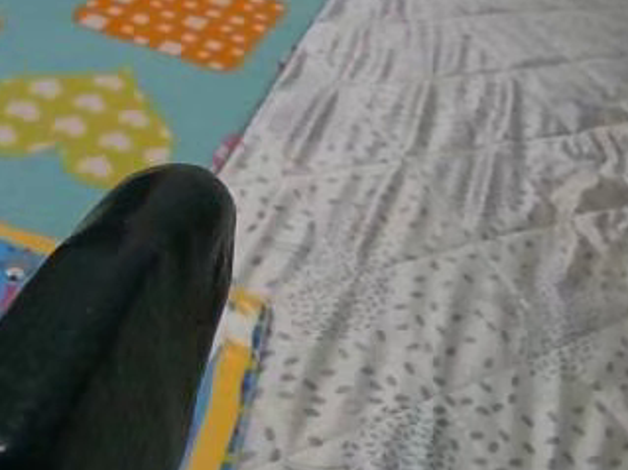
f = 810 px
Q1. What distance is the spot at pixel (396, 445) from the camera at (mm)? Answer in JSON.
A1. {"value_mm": 435}

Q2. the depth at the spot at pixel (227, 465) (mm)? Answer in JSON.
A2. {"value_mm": 400}

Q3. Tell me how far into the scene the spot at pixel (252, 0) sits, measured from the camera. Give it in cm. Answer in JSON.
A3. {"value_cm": 71.2}

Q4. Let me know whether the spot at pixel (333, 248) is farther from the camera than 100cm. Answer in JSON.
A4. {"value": false}

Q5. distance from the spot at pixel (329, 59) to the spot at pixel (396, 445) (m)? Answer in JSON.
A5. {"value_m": 0.359}

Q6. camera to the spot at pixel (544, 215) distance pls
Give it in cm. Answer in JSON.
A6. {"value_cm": 59.7}

